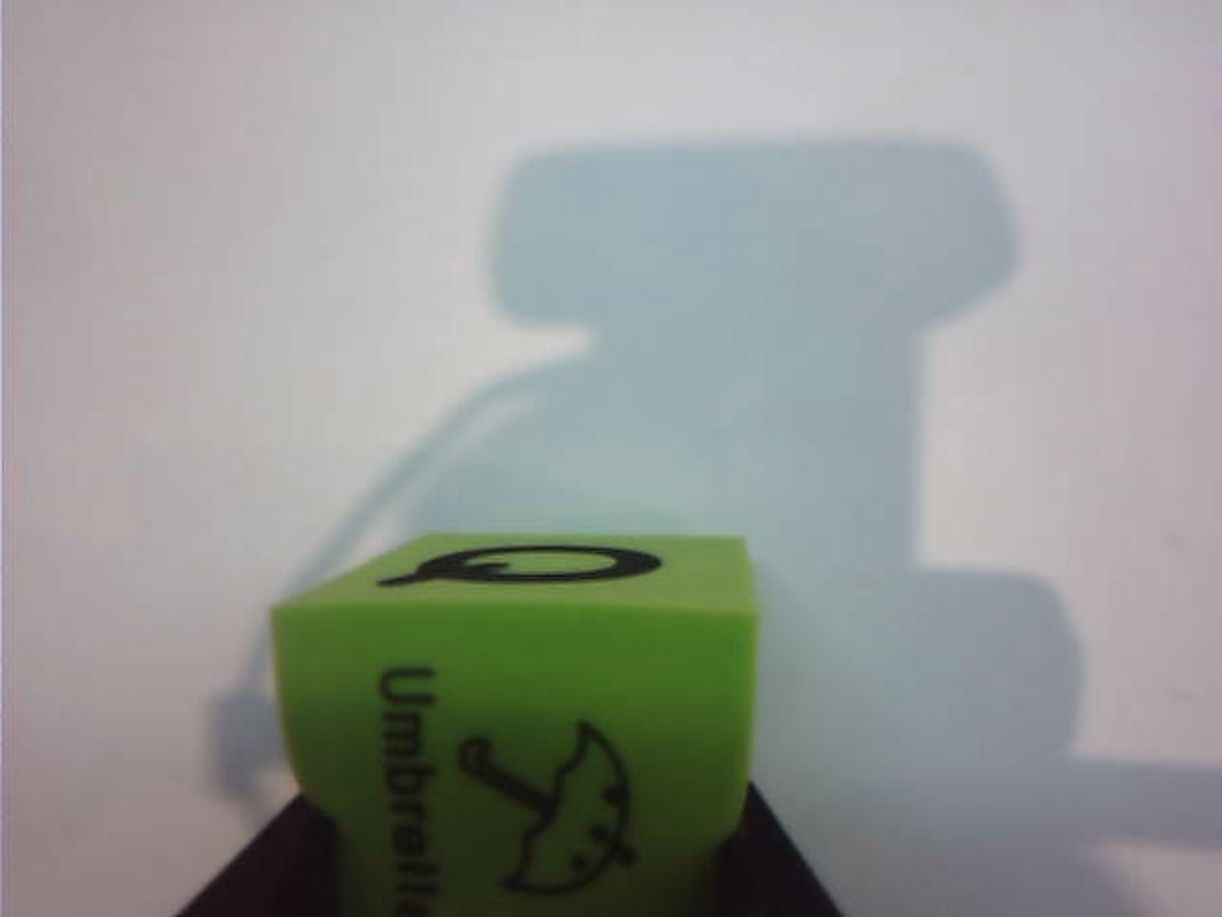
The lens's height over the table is 147mm.
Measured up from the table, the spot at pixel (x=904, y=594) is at 0mm.
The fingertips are 56mm off the table.
